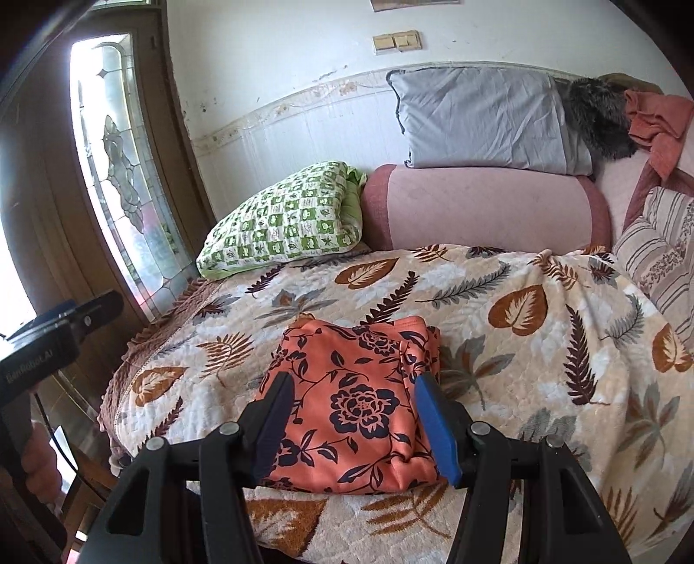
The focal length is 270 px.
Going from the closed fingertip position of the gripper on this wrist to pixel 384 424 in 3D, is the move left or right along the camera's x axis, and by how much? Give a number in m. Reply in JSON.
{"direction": "right", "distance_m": 0.034}

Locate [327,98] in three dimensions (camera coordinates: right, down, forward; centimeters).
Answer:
(-9.5, -81.5, 81.8)

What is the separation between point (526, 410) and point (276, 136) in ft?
4.111

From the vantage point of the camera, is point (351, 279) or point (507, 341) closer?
point (507, 341)

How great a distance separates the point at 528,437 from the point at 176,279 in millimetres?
1377

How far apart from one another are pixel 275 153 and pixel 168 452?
1.229 metres

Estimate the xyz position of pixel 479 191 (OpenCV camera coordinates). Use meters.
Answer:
(0.362, -0.321, 0.644)

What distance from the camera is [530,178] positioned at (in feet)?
1.936

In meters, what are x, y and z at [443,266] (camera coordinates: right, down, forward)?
(0.222, -0.093, 0.618)

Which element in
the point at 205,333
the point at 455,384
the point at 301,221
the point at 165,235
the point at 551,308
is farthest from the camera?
the point at 165,235

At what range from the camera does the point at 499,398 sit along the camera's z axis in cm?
30.9

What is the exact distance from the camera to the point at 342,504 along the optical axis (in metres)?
0.238

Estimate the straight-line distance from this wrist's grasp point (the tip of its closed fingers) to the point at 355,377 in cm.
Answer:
20.4

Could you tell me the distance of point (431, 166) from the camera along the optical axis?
0.743m

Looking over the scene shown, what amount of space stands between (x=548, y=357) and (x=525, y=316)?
106 mm

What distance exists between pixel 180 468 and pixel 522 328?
0.497m

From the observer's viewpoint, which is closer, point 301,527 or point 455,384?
point 301,527

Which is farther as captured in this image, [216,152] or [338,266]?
[216,152]

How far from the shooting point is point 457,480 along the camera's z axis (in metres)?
0.065

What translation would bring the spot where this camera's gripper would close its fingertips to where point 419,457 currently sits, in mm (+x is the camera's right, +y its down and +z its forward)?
(64, 112, 93)

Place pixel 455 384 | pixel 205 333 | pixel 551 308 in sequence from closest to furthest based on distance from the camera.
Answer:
1. pixel 455 384
2. pixel 551 308
3. pixel 205 333

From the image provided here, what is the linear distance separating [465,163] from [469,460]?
0.850 metres

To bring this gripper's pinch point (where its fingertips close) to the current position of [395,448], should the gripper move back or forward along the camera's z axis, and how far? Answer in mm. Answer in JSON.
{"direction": "forward", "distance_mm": 112}

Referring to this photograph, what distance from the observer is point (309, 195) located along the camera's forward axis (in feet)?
2.326

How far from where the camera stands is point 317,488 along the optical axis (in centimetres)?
22.3

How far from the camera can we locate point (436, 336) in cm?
41.3

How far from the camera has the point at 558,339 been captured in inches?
14.08
